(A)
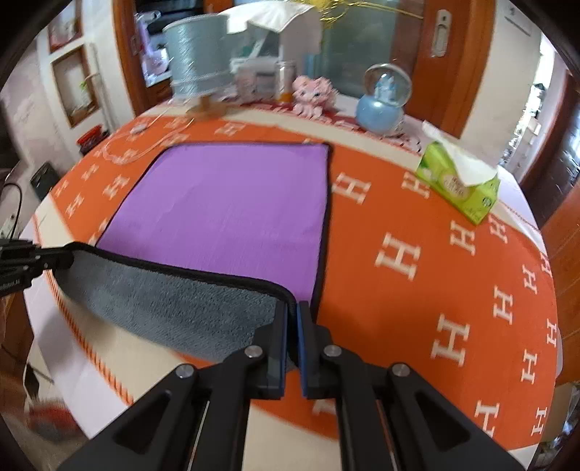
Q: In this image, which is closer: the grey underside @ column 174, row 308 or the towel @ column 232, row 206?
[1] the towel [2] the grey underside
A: 2
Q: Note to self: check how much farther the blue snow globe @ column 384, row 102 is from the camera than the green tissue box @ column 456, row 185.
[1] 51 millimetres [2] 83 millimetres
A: 2
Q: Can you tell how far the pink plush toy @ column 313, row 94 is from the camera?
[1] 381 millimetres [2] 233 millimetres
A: 1
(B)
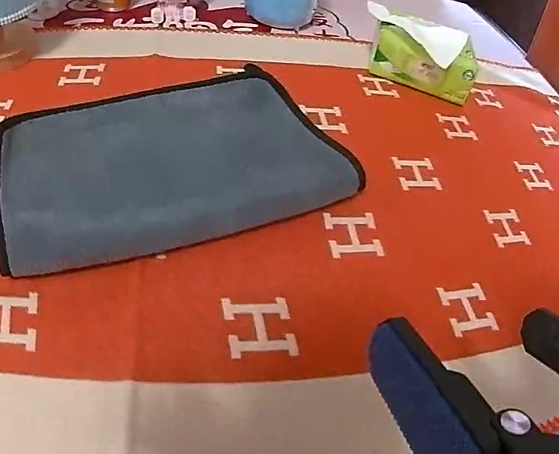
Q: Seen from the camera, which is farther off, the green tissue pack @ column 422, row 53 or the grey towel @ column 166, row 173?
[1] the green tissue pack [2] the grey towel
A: 1
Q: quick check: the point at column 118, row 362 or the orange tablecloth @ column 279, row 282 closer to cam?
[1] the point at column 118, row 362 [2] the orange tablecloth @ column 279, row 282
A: 1
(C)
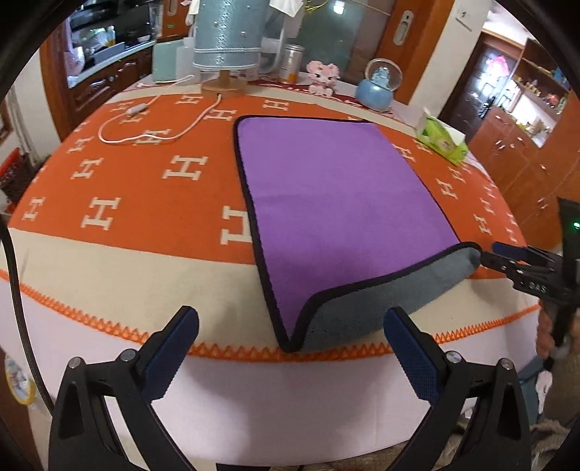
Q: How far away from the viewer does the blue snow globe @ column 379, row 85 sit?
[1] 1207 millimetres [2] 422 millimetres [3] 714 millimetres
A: 2
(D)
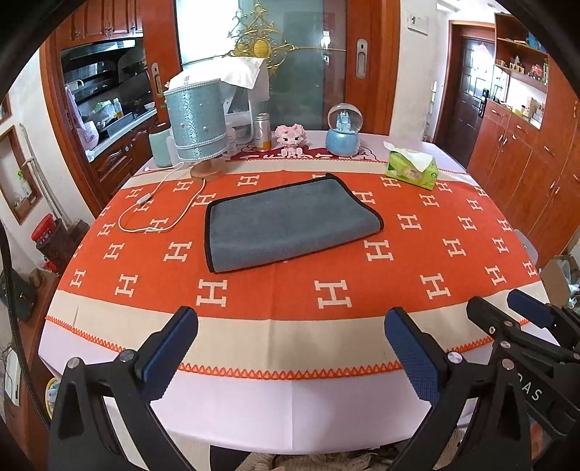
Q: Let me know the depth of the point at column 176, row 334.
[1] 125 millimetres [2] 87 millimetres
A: 2
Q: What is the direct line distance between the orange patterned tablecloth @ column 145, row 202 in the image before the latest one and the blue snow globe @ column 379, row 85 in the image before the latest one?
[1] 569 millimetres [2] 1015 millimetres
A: 1
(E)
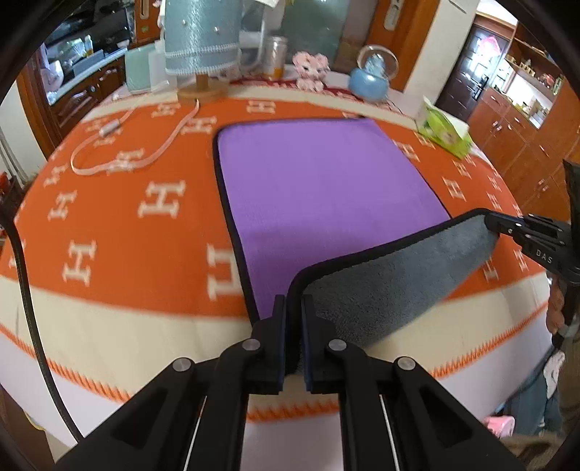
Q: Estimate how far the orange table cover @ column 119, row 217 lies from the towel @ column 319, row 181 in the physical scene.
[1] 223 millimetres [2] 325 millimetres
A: 1
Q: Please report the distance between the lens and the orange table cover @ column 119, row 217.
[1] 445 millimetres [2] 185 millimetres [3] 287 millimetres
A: 2
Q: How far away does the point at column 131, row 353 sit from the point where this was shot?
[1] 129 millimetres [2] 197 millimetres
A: 1
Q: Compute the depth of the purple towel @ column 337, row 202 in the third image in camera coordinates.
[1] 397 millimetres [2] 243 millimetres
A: 2
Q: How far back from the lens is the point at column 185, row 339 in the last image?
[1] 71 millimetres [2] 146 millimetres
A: 2
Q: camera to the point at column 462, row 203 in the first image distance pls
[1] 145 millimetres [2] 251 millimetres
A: 2
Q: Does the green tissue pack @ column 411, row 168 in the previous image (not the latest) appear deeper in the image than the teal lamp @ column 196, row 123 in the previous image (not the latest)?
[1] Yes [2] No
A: 1
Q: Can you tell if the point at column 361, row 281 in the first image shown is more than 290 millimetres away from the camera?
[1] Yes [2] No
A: 2
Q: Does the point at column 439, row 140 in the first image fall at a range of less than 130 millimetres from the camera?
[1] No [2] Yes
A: 1
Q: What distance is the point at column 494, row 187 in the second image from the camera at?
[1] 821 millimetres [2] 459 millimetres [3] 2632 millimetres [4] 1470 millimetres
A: 2
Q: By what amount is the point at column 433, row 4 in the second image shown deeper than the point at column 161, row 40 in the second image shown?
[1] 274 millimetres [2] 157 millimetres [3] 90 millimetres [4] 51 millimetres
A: 1
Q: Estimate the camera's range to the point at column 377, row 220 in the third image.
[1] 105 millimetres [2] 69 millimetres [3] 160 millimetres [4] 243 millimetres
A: 4
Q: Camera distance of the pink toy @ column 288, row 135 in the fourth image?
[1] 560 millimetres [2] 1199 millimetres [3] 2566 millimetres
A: 1
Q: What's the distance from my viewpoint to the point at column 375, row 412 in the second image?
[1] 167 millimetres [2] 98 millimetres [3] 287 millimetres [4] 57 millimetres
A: 3
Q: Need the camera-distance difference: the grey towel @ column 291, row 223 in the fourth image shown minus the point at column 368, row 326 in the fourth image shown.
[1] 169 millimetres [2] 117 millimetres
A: 2
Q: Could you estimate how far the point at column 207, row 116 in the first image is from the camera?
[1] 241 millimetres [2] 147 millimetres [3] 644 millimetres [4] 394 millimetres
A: 4
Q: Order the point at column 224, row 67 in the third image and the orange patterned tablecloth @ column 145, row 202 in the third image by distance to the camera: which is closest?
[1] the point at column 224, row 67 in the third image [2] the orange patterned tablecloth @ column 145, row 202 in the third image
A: 2
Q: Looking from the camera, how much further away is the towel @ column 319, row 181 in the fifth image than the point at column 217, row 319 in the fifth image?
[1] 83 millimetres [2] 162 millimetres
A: 1
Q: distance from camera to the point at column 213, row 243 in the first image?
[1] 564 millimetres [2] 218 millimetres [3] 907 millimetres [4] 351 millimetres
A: 2
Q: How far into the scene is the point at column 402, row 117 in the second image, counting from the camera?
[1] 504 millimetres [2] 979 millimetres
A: 1
